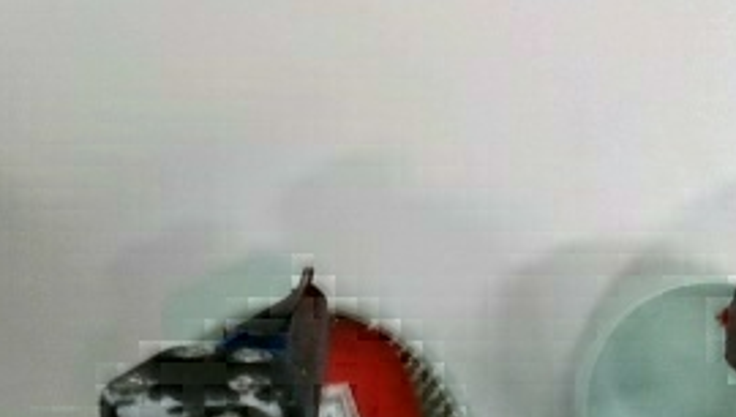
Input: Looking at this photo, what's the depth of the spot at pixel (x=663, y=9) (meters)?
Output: 0.441 meters.
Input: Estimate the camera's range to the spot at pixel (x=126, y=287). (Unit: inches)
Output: 16.3 inches.
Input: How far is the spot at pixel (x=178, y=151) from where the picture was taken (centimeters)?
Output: 40.7 centimeters.
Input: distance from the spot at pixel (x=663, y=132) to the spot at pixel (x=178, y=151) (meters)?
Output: 0.251 meters.
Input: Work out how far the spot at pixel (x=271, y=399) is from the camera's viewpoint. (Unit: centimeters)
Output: 11.3 centimeters.
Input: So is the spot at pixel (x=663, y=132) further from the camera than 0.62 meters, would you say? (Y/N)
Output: N.
